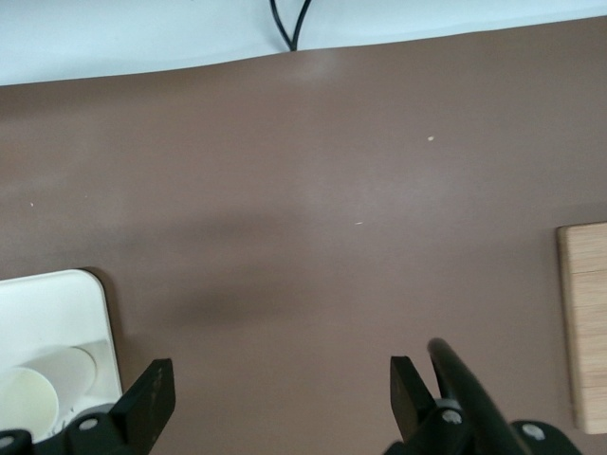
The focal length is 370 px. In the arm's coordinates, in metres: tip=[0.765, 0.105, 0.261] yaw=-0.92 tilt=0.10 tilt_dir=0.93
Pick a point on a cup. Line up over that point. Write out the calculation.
Cup: at (24, 399)
Where the gripper would land: (300, 276)
Gap right in the image ≈ -0.273 m
Gap up in the image ≈ -0.110 m
Image right, in the arm's axes = (cos(yaw), sin(yaw)) = (cos(-0.92), sin(-0.92)) = (0.606, -0.796)
Image up, in the arm's axes = (-sin(yaw), cos(yaw)) = (0.796, 0.606)
Move = gap right × image right + gap up × image up = -0.273 × (0.606, -0.796) + (-0.110) × (0.796, 0.606) = (-0.253, 0.151) m
Goal = tip + move = (0.765, 0.105) + (-0.253, 0.151) = (0.512, 0.256) m
Length of the move = √((-0.253)² + 0.151²) = 0.295 m
Lined up already (within 0.02 m)? 0.295 ≥ 0.02, so no
